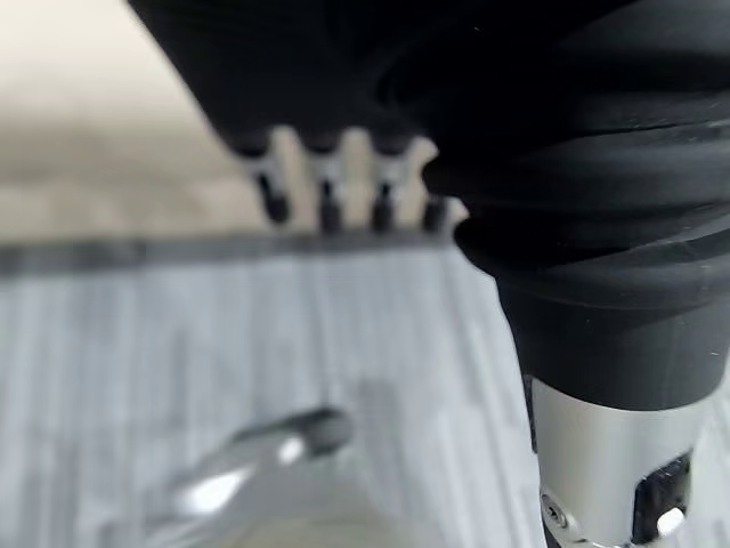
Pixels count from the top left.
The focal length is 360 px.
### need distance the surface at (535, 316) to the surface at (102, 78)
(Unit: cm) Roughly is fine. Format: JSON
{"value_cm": 45}

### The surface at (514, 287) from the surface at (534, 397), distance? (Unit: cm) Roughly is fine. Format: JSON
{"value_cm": 4}

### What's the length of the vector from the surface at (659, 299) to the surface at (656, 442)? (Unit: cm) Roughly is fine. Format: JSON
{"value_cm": 5}

